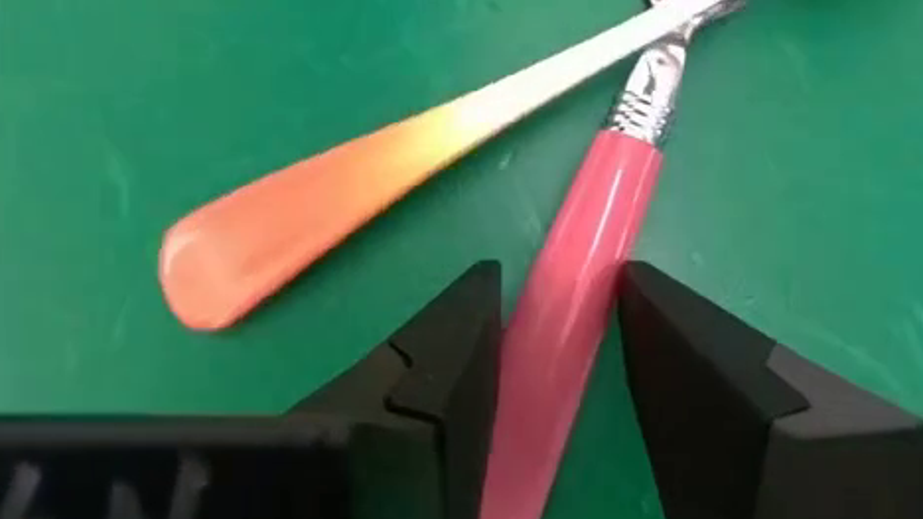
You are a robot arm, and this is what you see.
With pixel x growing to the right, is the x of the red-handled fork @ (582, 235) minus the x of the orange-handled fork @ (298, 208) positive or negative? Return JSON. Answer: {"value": "positive"}
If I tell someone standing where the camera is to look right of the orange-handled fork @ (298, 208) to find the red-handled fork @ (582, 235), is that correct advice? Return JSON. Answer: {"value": "yes"}
